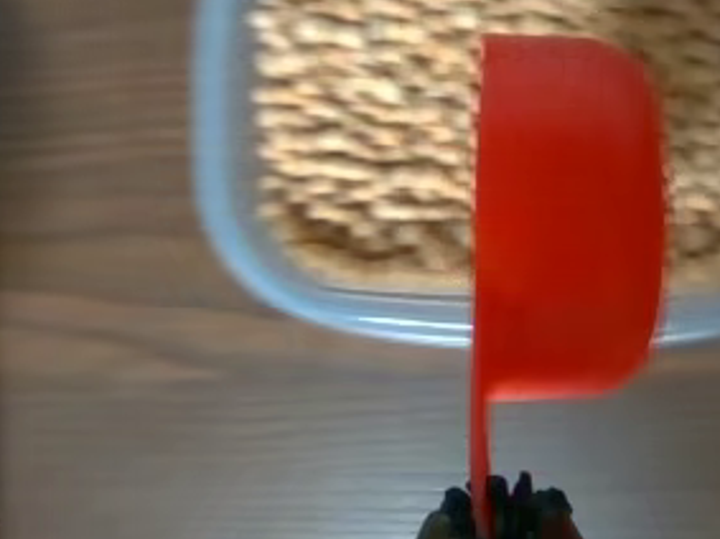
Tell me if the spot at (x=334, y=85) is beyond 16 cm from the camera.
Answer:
Yes.
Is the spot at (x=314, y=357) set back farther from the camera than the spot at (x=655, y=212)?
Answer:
Yes.
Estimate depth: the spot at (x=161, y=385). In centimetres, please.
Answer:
30.9
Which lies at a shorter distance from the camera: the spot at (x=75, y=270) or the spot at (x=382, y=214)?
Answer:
spot at (x=382, y=214)
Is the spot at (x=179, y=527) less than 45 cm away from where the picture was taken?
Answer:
Yes.
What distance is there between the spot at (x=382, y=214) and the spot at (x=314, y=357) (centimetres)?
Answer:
8.2
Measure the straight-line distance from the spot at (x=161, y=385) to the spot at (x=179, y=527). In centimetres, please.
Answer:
5.2
